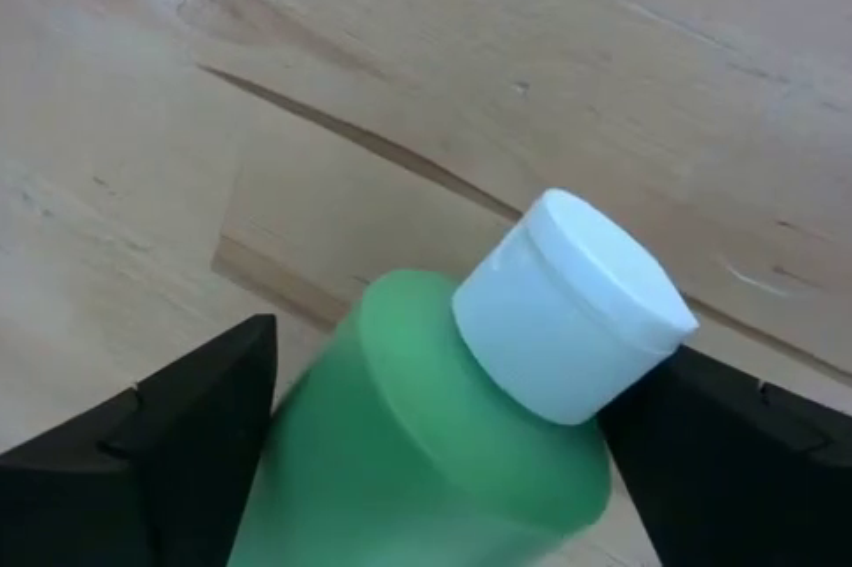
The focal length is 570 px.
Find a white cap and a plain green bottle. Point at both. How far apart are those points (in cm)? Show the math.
White cap: at (572, 314), depth ~ 7.5 cm
Plain green bottle: at (423, 472), depth ~ 7.5 cm
Difference in the image plane ~ 2.9 cm
Depth difference = 7.5 - 7.5 = 0.0 cm
Distance = sqrt(difference in the image plane**2 + depth difference**2) = sqrt(2.9**2 + 0.0**2) = 2.9 cm
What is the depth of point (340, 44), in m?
0.109
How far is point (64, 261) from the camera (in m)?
0.152
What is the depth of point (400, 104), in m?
0.109
